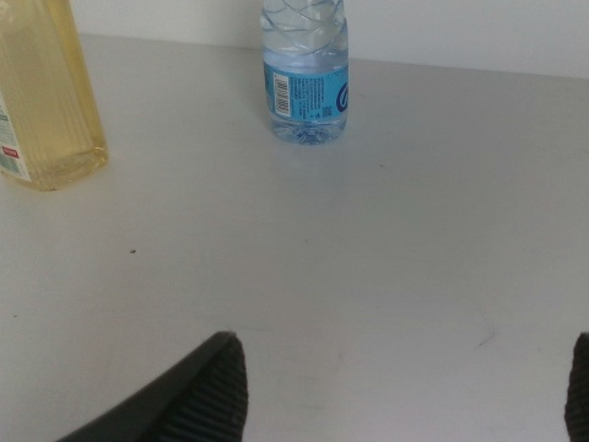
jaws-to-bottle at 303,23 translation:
Left 63 millimeters, up 69 millimeters and forward 327 millimeters
